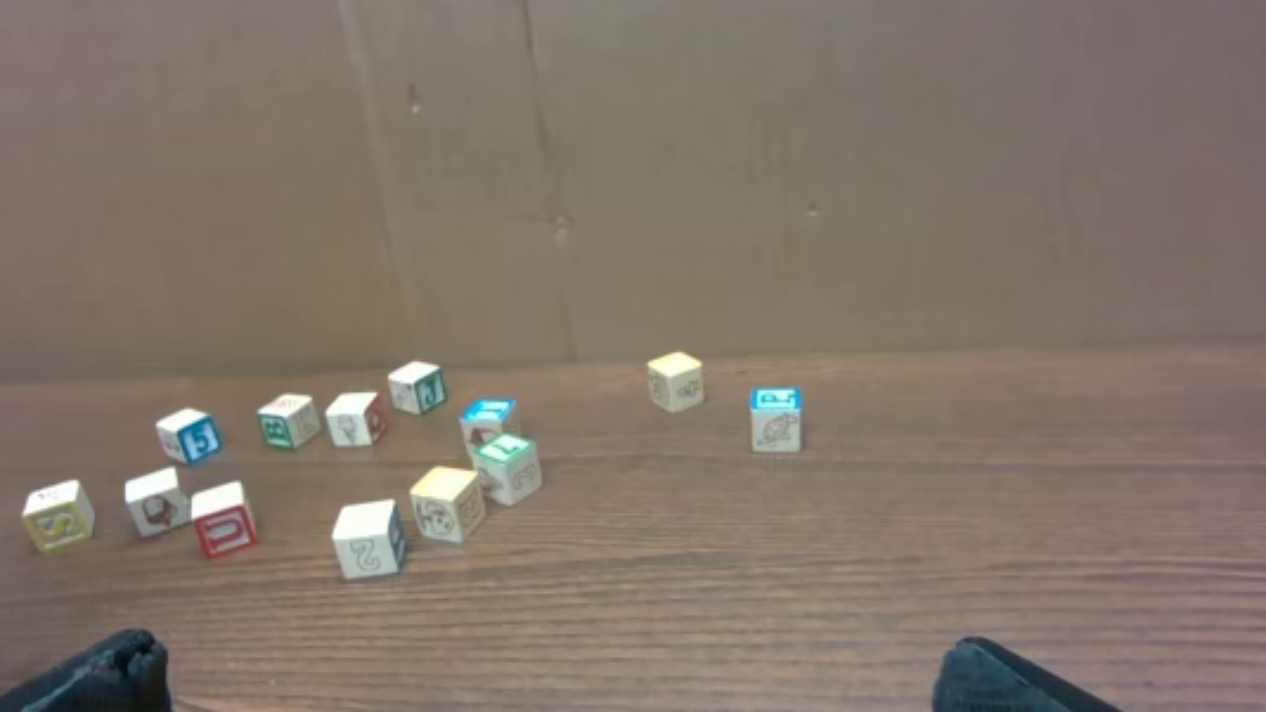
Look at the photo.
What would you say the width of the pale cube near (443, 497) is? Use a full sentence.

To grasp the pale cube near (443, 497), the gripper must open about 4.1cm.

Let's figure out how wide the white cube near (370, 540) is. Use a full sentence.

The width across the white cube near (370, 540) works out to 3.6cm.

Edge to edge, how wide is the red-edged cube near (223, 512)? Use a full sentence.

The true width of the red-edged cube near (223, 512) is 3.2cm.

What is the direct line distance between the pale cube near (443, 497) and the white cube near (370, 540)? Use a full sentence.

The pale cube near (443, 497) and the white cube near (370, 540) are 4.6cm apart.

